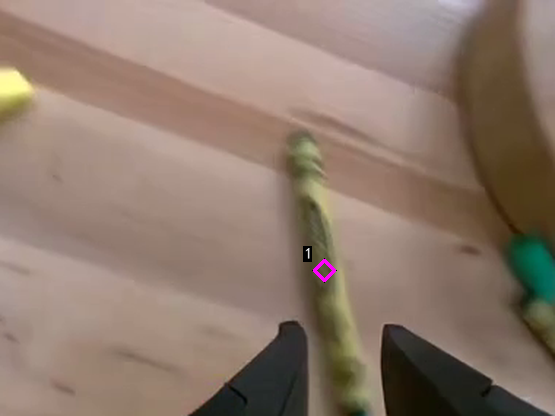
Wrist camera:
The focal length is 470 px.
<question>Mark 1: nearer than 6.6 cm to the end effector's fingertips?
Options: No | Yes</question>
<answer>Yes</answer>
